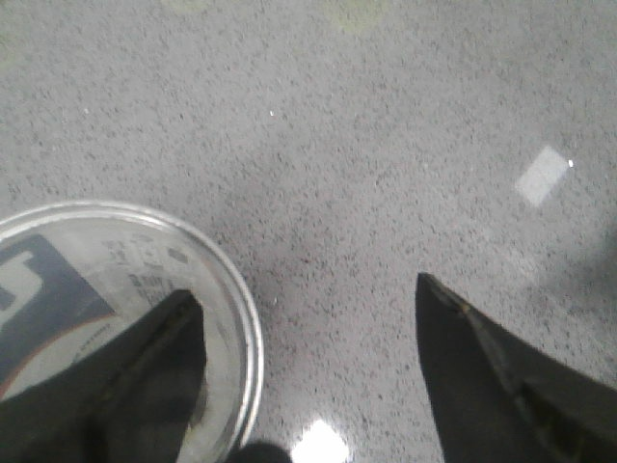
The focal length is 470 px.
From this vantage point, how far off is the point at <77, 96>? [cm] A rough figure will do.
Roughly 35 cm.
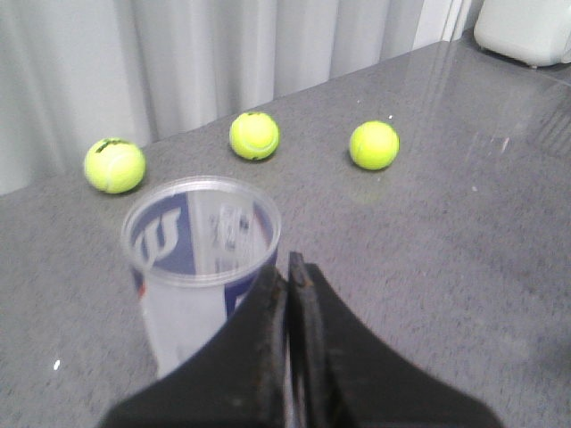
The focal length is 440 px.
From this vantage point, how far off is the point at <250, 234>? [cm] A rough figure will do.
Roughly 24 cm.
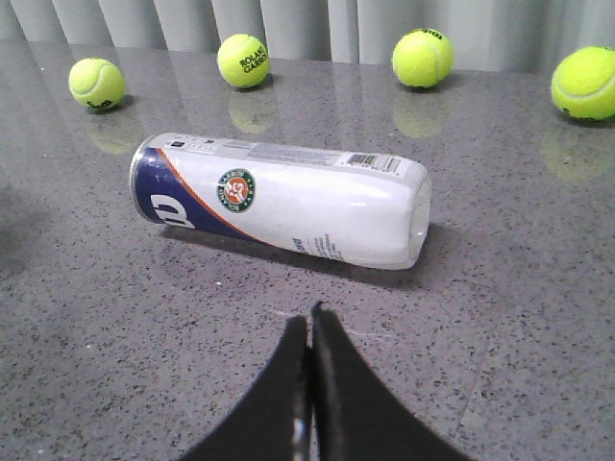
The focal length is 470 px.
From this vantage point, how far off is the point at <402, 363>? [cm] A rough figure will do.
Roughly 26 cm.
